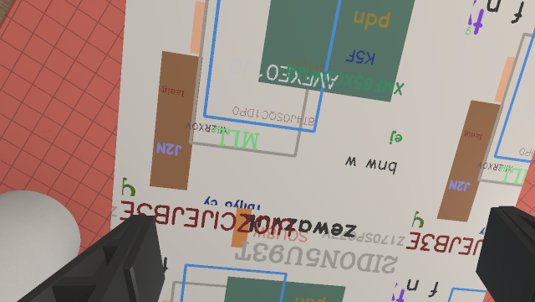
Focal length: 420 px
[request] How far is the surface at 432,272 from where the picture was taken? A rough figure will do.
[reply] 23 cm
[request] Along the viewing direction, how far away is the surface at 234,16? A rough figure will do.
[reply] 18 cm
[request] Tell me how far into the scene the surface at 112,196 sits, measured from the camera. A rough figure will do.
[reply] 20 cm
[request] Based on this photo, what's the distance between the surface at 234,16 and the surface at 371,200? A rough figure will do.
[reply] 11 cm
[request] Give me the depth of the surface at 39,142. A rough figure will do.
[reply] 19 cm
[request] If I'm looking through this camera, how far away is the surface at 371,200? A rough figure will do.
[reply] 22 cm
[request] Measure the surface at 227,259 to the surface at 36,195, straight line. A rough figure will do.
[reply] 10 cm
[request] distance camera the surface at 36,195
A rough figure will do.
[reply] 19 cm
